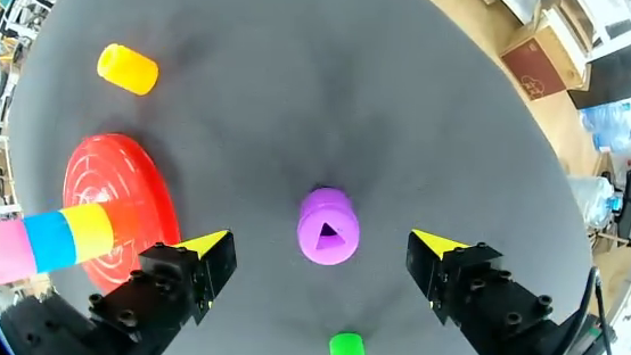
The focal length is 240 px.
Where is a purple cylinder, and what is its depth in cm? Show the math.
Position in the image: (328, 231)
Edges: (297, 226), (359, 226)
Apparent size = 359 − 297 = 62 px
Real size ≈ 3.1 cm
Distance from the camera = focal length × real size ÷ apparent size = 240 × 3.1 ÷ 62 = 12.0 cm
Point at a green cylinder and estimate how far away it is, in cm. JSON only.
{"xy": [346, 345], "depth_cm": 14.7}
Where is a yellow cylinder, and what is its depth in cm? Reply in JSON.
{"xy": [133, 79], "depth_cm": 13.8}
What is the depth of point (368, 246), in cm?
16.4
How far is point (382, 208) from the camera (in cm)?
16.5
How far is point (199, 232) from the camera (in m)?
0.162
